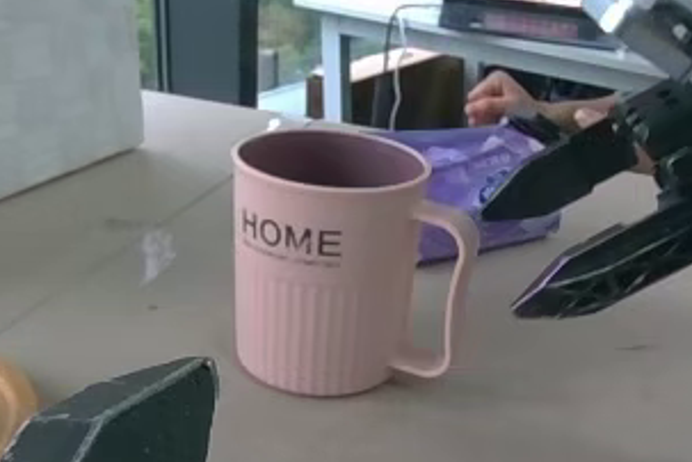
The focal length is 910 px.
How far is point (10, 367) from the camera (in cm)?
36.8
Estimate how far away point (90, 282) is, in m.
0.466
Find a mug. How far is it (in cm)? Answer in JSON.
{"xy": [330, 204], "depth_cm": 34.5}
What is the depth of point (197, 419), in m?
0.095
